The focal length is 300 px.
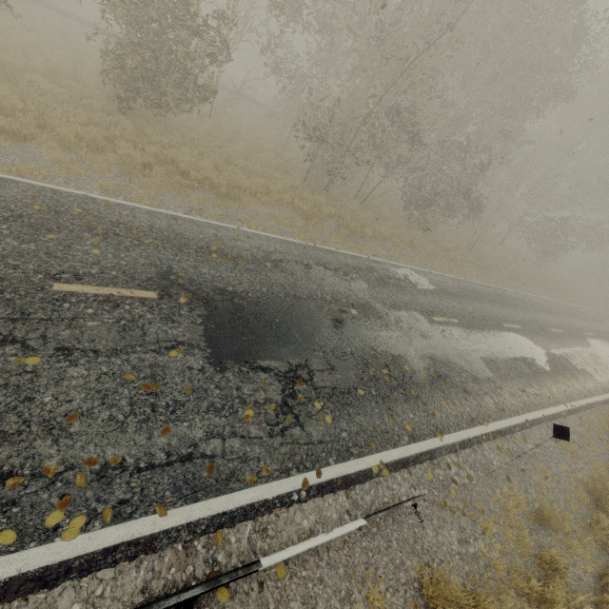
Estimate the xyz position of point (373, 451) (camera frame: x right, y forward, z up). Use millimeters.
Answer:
(1197, 5285, -2552)

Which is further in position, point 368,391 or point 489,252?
point 489,252

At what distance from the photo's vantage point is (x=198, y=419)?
432 cm

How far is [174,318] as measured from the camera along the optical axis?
5434mm

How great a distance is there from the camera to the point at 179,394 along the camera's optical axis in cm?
445

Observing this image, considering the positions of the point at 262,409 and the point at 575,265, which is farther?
the point at 575,265

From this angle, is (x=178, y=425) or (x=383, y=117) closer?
(x=178, y=425)

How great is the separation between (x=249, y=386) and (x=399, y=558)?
10.7ft

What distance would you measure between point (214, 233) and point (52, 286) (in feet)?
13.9

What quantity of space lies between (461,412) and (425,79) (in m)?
15.6

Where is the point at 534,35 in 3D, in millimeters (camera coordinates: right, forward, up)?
(10913, 14461, 12766)

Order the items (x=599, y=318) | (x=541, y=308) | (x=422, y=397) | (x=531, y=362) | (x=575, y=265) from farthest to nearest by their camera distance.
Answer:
(x=575, y=265), (x=599, y=318), (x=541, y=308), (x=531, y=362), (x=422, y=397)

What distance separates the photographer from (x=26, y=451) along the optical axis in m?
3.26

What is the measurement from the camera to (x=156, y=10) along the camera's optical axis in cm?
1142

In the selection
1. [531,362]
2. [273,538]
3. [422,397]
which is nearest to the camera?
[273,538]

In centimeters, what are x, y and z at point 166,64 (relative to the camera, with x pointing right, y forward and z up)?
(-545, 1208, 953)

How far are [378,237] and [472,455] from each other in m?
11.1

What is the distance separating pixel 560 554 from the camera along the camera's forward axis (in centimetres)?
513

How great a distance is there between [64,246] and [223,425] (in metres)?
4.44

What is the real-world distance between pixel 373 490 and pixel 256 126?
2495 cm

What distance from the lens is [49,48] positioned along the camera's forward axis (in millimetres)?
15078

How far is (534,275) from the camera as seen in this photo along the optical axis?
89.2 ft
